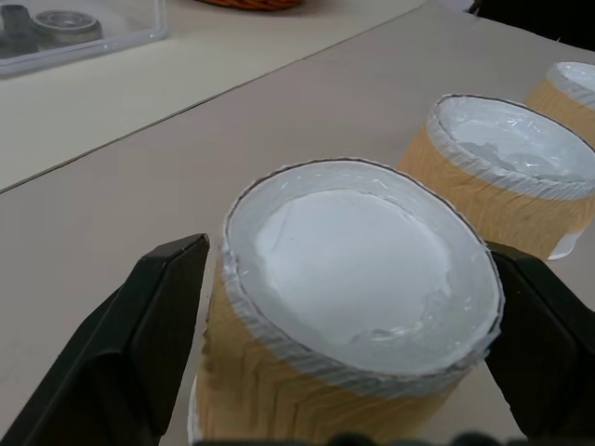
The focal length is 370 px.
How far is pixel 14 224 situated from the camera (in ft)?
0.521

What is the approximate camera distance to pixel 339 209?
84mm

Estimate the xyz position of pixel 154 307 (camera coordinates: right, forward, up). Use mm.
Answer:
(-25, 65, -15)

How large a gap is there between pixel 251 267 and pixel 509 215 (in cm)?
7.7

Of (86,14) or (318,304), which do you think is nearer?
(318,304)

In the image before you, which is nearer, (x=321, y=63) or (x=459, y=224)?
(x=459, y=224)

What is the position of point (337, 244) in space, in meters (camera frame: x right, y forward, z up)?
(0.008, 0.077, -0.004)

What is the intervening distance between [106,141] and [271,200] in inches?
6.89

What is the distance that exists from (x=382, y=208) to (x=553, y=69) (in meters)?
0.160

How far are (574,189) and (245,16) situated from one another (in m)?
0.413

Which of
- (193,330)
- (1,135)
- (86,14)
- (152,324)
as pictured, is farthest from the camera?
(86,14)

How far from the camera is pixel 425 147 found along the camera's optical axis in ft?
0.373

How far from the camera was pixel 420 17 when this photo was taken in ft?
1.815

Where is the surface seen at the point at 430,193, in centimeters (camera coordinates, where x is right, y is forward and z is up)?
(3.1, 8.4, 0.7)

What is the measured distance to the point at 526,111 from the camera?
0.124 m

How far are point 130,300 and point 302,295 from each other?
0.031m

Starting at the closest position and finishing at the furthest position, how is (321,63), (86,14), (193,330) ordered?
(193,330) → (86,14) → (321,63)

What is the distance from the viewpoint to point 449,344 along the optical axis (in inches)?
2.43

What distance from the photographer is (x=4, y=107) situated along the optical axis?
8.75 inches

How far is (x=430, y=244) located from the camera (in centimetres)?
7.8

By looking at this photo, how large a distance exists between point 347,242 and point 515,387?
4.5 centimetres

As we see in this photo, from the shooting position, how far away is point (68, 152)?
199 millimetres

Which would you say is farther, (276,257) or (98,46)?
(98,46)
